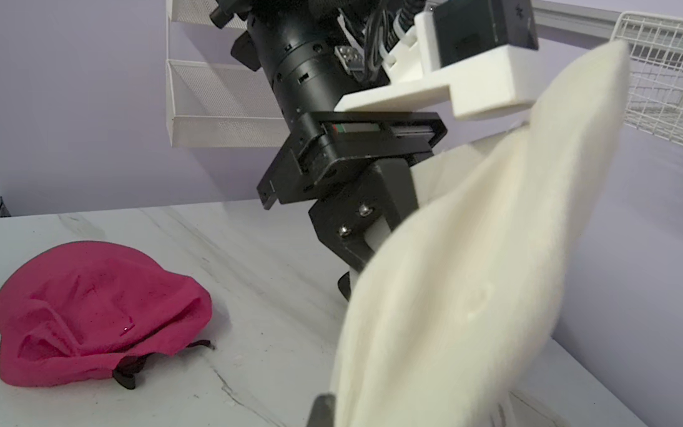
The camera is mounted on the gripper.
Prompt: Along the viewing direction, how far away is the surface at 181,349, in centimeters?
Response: 45.3

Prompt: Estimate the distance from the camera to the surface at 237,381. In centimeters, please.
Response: 46.4

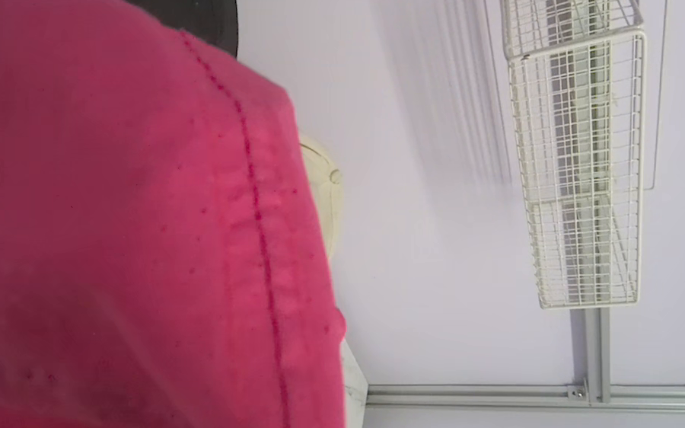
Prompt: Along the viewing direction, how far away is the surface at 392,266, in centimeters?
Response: 78.4

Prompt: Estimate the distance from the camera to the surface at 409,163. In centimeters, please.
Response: 65.4

